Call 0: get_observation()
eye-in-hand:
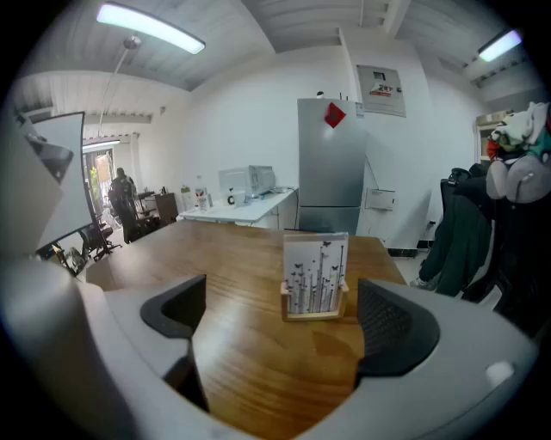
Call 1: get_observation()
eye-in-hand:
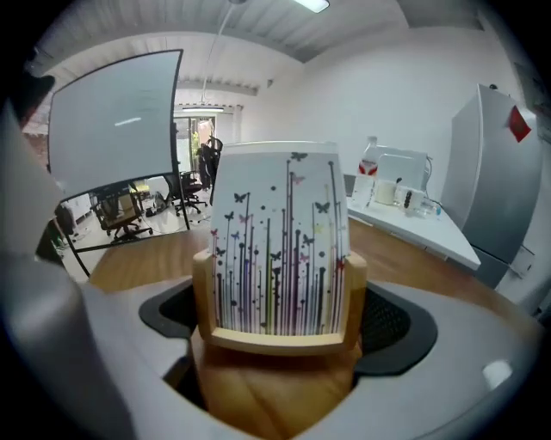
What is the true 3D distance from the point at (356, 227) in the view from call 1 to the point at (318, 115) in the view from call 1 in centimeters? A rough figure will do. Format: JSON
{"estimate_cm": 194}
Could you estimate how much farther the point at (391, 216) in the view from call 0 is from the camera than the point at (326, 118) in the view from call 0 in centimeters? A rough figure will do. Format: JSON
{"estimate_cm": 37}
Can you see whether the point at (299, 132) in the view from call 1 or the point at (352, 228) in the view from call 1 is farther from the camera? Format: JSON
{"estimate": "point at (299, 132) in the view from call 1"}
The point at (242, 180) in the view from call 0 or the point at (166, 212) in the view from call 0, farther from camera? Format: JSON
{"estimate": "point at (166, 212) in the view from call 0"}
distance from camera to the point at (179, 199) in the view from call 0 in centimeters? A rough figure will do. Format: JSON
{"estimate_cm": 248}
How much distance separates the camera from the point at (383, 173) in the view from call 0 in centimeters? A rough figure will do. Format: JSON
{"estimate_cm": 107}
